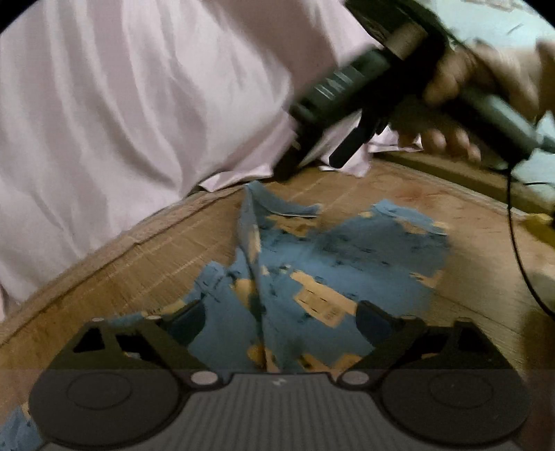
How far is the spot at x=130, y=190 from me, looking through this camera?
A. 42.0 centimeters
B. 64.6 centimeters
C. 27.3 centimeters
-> A
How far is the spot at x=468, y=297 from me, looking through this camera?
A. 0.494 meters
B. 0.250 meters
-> B
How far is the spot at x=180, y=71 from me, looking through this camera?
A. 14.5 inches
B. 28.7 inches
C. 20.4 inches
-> A
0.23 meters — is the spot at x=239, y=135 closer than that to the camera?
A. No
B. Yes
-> A
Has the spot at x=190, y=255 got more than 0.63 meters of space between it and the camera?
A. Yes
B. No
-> B
